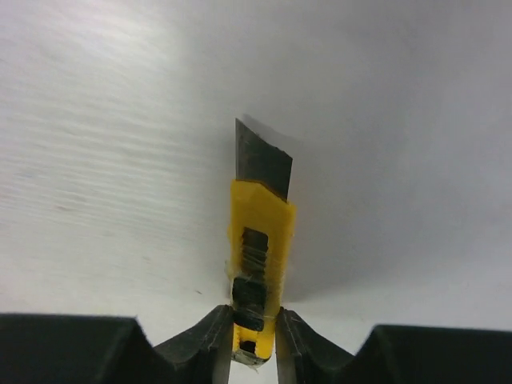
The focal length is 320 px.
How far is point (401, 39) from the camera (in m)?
0.067
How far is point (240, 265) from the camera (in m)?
0.107
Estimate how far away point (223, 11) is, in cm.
6.3
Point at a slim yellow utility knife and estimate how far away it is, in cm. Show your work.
Location: (260, 232)
Edge pixels: (230, 242), (289, 245)
Size in pixels = √((289 - 230)² + (245 - 242)²) = 59 px
Actual size ≈ 1.9 cm
Distance from the camera = focal length · actual size / size in pixels = 320 · 1.9 / 59 = 10.3 cm
